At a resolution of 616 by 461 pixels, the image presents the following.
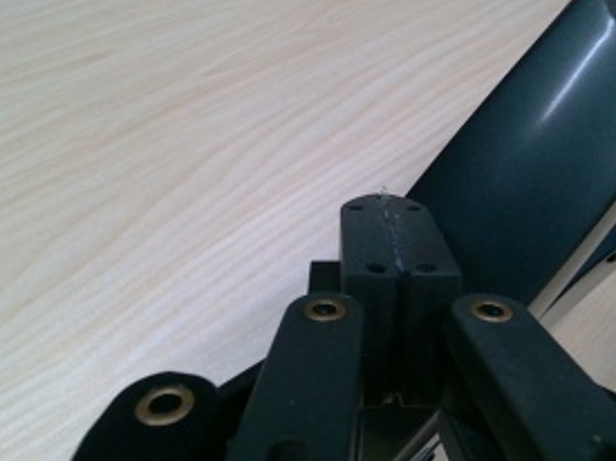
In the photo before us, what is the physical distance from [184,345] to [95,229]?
3.08 inches

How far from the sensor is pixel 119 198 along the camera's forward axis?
253mm

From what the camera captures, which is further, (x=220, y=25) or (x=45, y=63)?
(x=220, y=25)

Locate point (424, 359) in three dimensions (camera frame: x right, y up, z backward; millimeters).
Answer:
(21, -23, -85)

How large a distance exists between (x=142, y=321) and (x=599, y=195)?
182 millimetres

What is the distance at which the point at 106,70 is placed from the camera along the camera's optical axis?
310mm

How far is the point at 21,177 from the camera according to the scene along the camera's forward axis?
10.29 inches

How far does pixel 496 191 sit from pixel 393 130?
0.593 feet

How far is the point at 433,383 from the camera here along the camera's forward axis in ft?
0.282

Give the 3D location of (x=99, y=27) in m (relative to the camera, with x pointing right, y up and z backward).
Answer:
(-0.138, 0.135, -0.336)

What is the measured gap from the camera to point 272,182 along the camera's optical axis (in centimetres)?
25.8

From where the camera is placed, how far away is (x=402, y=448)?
0.111 meters

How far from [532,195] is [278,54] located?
253 mm

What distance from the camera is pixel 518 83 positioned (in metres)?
0.107

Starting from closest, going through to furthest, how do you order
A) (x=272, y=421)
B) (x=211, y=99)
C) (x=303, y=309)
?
(x=272, y=421) → (x=303, y=309) → (x=211, y=99)

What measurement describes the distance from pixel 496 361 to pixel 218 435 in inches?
1.47

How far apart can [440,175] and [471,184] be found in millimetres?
11

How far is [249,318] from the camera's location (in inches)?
8.41

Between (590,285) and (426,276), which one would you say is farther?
(590,285)

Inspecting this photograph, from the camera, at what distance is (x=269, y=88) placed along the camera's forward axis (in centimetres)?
30.0

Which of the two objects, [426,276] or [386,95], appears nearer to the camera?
[426,276]

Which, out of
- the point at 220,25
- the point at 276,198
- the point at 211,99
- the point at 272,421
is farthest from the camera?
the point at 220,25

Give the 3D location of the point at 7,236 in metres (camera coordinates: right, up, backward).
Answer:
(-0.141, -0.003, -0.240)
